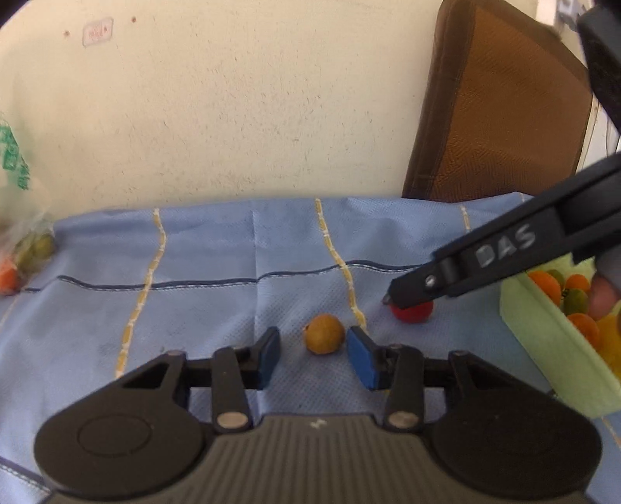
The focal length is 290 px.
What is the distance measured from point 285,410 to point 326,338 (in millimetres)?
46

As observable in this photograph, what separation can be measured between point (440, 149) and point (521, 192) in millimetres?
177

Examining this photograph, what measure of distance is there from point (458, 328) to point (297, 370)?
0.383 feet

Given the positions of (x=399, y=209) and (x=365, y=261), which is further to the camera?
(x=399, y=209)

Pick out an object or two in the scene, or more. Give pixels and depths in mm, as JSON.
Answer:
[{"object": "cloth", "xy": [217, 252], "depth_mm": 238}]

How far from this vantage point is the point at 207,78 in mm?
201

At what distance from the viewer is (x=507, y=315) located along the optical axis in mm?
188

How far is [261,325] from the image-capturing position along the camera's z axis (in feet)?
0.565

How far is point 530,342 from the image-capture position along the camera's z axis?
16.2 centimetres

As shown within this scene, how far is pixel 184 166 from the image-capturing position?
0.812 feet

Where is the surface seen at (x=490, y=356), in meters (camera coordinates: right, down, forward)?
(0.117, 0.061, 0.165)

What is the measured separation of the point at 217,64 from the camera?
0.196 metres

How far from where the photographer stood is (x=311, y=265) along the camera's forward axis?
233 mm

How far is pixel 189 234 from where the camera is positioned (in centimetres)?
24.6

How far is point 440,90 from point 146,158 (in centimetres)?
29.7

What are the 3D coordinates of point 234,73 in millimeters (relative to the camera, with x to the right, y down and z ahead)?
(-73, -170, 205)

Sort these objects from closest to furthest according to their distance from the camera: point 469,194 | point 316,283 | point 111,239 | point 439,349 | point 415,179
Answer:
point 439,349, point 316,283, point 111,239, point 415,179, point 469,194

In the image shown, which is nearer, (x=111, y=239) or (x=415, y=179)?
(x=111, y=239)
